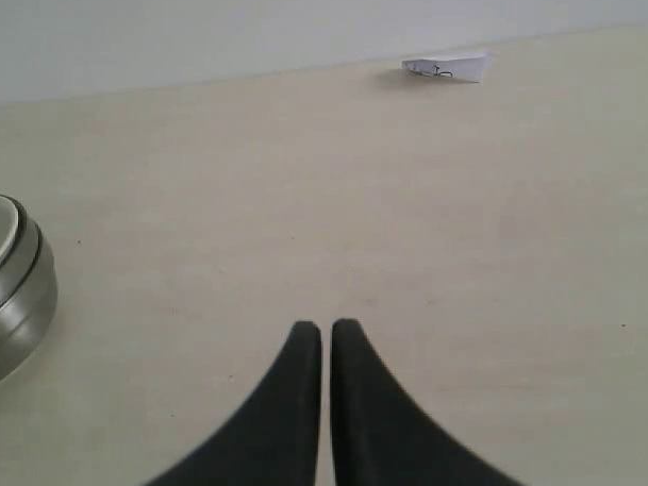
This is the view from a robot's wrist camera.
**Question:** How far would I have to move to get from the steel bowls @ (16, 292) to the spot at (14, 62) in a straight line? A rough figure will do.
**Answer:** 18 in

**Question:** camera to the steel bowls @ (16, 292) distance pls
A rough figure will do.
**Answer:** 12 in

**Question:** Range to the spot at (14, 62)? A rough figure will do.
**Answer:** 25 in

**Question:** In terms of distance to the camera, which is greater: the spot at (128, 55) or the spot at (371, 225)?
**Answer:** The spot at (128, 55)

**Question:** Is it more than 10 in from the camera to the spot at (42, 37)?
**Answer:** Yep

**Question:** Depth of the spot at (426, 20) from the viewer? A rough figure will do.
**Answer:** 24 in

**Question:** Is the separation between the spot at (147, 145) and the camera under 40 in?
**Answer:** Yep

